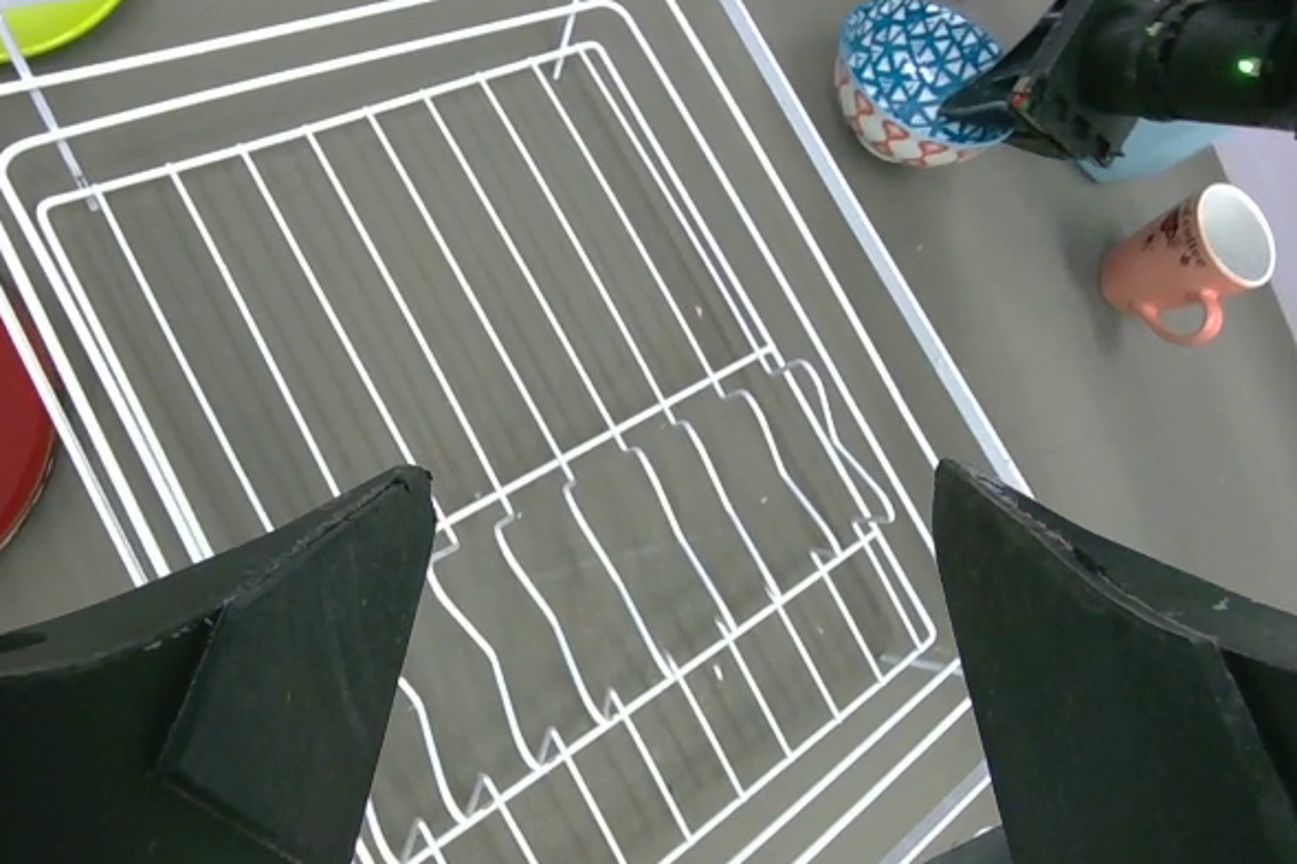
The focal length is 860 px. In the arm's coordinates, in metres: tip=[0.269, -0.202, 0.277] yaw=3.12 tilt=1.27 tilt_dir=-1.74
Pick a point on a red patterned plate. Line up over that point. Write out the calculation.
Red patterned plate: at (5, 425)
Where the gripper would land: (447, 613)
Gap right in the image ≈ -0.173 m
Gap up in the image ≈ 0.062 m
Image right, in the arm's axes = (cos(yaw), sin(yaw)) = (cos(3.12), sin(3.12)) = (-1.000, 0.022)
Image up, in the arm's axes = (-sin(yaw), cos(yaw)) = (-0.022, -1.000)
Move = gap right × image right + gap up × image up = -0.173 × (-1.000, 0.022) + 0.062 × (-0.022, -1.000) = (0.172, -0.066) m
New position = tip + move = (0.269, -0.202) + (0.172, -0.066) = (0.441, -0.268) m
Length of the move = √(0.172² + (-0.066)²) = 0.184 m
Lined up before moving (within 0.02 m)? 0.184 ≥ 0.02, so no
